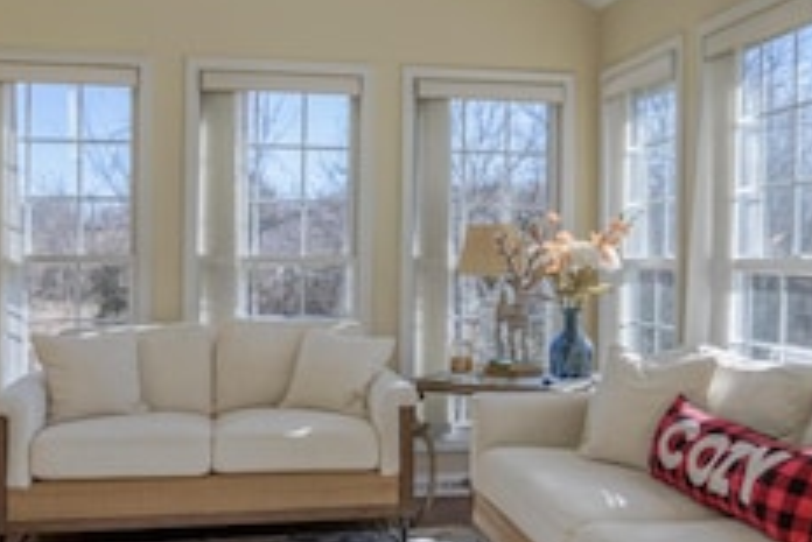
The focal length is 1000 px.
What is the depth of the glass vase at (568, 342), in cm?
456.2
